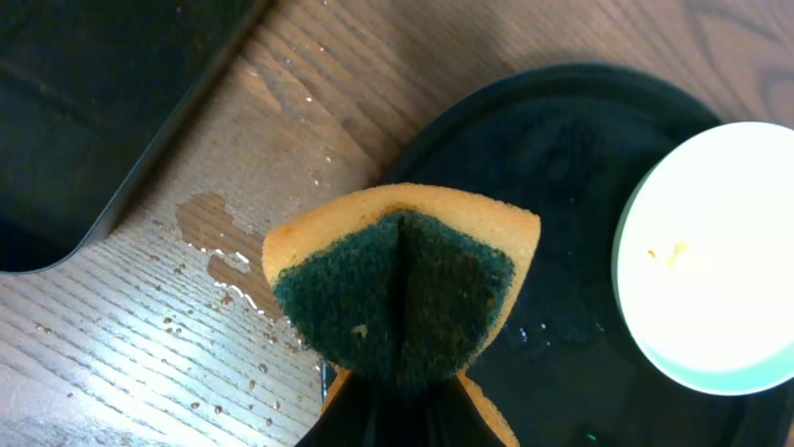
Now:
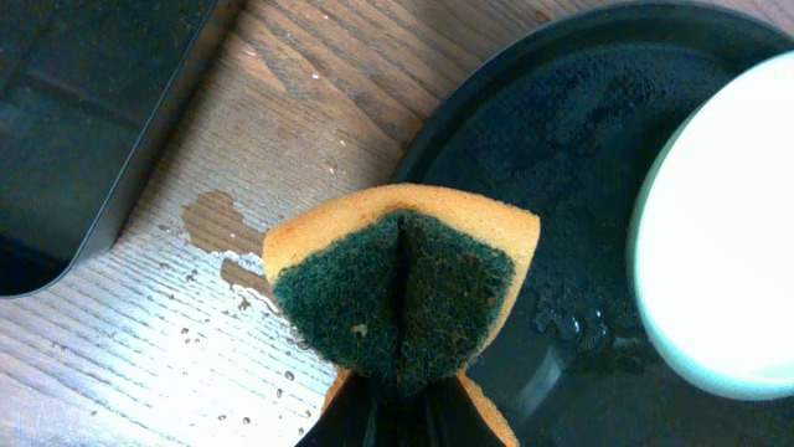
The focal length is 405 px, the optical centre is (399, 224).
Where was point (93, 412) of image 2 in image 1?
[69, 395]
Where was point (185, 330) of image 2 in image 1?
[168, 320]
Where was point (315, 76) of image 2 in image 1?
[309, 99]
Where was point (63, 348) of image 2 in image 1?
[47, 330]
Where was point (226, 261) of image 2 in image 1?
[213, 258]
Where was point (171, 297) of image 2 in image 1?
[158, 288]
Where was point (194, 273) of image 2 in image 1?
[181, 267]
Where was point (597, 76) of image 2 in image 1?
[550, 122]
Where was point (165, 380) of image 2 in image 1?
[144, 367]
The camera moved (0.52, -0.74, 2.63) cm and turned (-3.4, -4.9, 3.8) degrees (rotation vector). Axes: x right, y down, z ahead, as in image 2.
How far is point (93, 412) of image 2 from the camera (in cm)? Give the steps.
Match in image 1: (69, 395)
Lens distortion: small
Without the rotation = (69, 395) rotated by (3.4, 4.9, -3.8) degrees = (140, 377)
Disparity in x = 140 − 93 = 47 px
Pixels from centre = 140 − 399 = -259 px
Depth = (focal length × move right − pixels from centre × move ahead) ÷ disparity = (405 × 0.52 − (-259) × 2.63) ÷ 47 = (210.6 − (-681.17)) ÷ 47 = 891.77 ÷ 47 = 19.0 cm
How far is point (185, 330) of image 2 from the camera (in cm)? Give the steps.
Match in image 1: (168, 320)
Lens distortion: small
Without the rotation = (168, 320) rotated by (3.4, 4.9, -3.8) degrees = (220, 305)
Disparity in x = 220 − 185 = 35 px
Pixels from centre = 220 − 399 = -179 px
Depth = (focal length × move right − pixels from centre × move ahead) ÷ disparity = (405 × 0.52 − (-179) × 2.63) ÷ 35 = (210.6 − (-470.77)) ÷ 35 = 681.37 ÷ 35 = 19.5 cm
